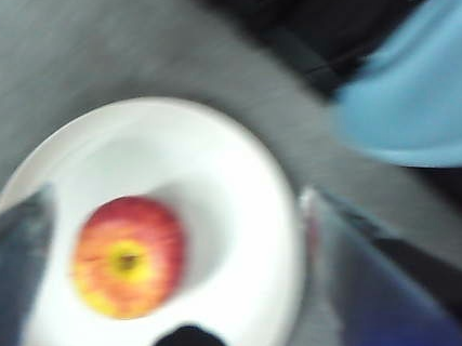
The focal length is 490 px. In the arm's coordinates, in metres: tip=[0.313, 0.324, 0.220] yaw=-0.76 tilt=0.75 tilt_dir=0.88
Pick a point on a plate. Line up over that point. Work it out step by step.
Plate: pixel (174, 150)
Where the gripper would land: (198, 258)
Offset right in the picture ~ -0.017 m
Offset up in the picture ~ 0.070 m
Picture right, in the arm's axes = (cos(yaw), sin(yaw)) = (cos(-0.76), sin(-0.76)) = (0.725, -0.689)
Picture up, in the arm's axes = (-sin(yaw), cos(yaw)) = (0.689, 0.725)
Move = offset right * picture right + offset up * picture up = -0.017 * (0.725, -0.689) + 0.070 * (0.689, 0.725) = (0.036, 0.062) m
Goal = tip + move = (0.313, 0.324) + (0.036, 0.062) = (0.349, 0.386) m
Length of the move = sqrt(0.036**2 + 0.062**2) = 0.072 m
Lined up before the move (within 0.02 m)? 0.072 >= 0.02, so no
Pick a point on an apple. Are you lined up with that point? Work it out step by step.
Apple: pixel (128, 257)
Where the gripper would land: (198, 258)
Offset right in the picture ~ -0.037 m
Offset up in the picture ~ -0.005 m
Picture right, in the arm's axes = (cos(yaw), sin(yaw)) = (cos(-0.76), sin(-0.76)) = (0.725, -0.689)
Picture up, in the arm's axes = (-sin(yaw), cos(yaw)) = (0.689, 0.725)
Move = offset right * picture right + offset up * picture up = -0.037 * (0.725, -0.689) + (-0.005) * (0.689, 0.725) = (-0.030, 0.022) m
Goal = tip + move = (0.313, 0.324) + (-0.030, 0.022) = (0.283, 0.346) m
Length of the move = sqrt((-0.030)**2 + 0.022**2) = 0.037 m
Lined up (within 0.02 m)? 0.037 >= 0.02, so no
